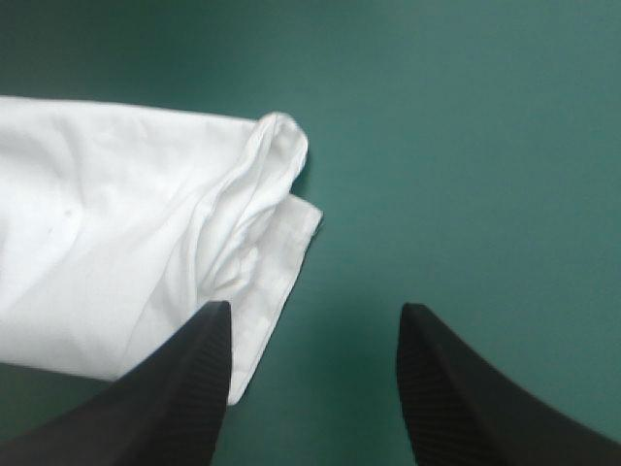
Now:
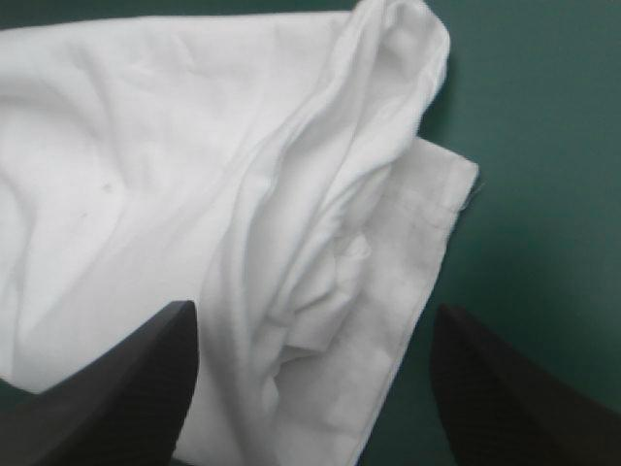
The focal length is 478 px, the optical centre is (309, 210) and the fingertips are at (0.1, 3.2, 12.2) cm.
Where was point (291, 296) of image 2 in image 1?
[214, 279]
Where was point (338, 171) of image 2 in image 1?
[246, 207]
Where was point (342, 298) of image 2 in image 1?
[242, 283]
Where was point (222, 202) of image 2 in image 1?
[172, 222]
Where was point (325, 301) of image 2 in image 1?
[232, 284]
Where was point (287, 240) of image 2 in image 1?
[216, 244]
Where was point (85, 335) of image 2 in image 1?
[62, 307]
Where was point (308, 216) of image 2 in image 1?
[227, 231]
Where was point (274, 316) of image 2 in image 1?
[203, 290]
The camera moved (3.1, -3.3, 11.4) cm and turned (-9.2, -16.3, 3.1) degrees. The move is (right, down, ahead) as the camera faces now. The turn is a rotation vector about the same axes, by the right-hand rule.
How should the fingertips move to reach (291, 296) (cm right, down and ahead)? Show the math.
Same point in image 1: (214, 279)
Lens distortion: small
Without the rotation = (214, 279) rotated by (9.2, 16.3, -3.1) degrees = (354, 202)
Shift in y = 202 - 296 = -94 px
Pixels from centre = 202 - 210 = -8 px
Depth = (focal length * move down - pixels from centre * move ahead) / shift = (478 * (-3.3) - (-8) * 11.4) / (-94) = (-1577.4 - (-91.2)) / (-94) = -1486.2 / (-94) = 15.8 cm
Right of the camera = (x - centre x) * depth / focal length = (291 - 309) * 15.8 / 478 = -0.6 cm
Down from the camera = (y - centre y) * depth / focal length = (296 - 210) * 15.8 / 478 = 2.8 cm
Offset = (right, down, depth) - fingertips = (-0.6, 2.8, 15.8) - (0.1, 3.2, 12.2) = (-0.7, -0.4, 3.6) cm
Between the fingers? no
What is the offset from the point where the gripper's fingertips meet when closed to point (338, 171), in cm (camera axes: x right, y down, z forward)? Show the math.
Same point in image 1: (246, 207)
Lens distortion: small
Without the rotation = (246, 207) rotated by (9.2, 16.3, -3.1) degrees = (381, 129)
Shift in x = 381 - 338 = 43 px
Pixels from centre = 381 - 309 = 72 px
Depth = (focal length * move right - pixels from centre * move ahead) / shift = (478 * 3.1 - 72 * 11.4) / 43 = (1481.8 - 820.8) / 43 = 661 / 43 = 15.4 cm
Right of the camera = (x - centre x) * depth / focal length = (338 - 309) * 15.4 / 478 = 0.9 cm
Down from the camera = (y - centre y) * depth / focal length = (171 - 210) * 15.4 / 478 = -1.3 cm
Offset = (right, down, depth) - fingertips = (0.9, -1.3, 15.4) - (0.1, 3.2, 12.2) = (0.8, -4.5, 3.2) cm
Between the fingers? no
